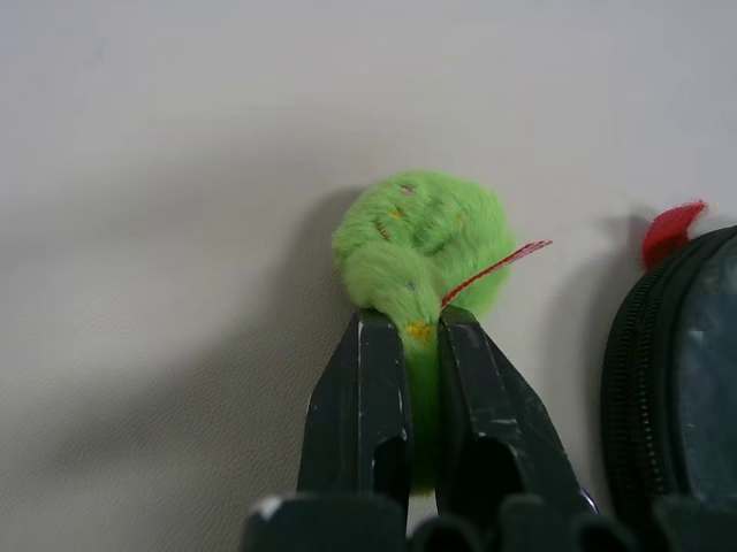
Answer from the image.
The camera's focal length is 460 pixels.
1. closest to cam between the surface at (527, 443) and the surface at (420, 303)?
I'd say the surface at (527, 443).
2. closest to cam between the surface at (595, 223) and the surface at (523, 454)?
I'd say the surface at (523, 454).
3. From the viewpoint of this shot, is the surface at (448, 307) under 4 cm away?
No.
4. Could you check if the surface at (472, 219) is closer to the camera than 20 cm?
Yes.
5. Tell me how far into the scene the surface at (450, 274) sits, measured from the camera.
Its depth is about 10.1 cm.
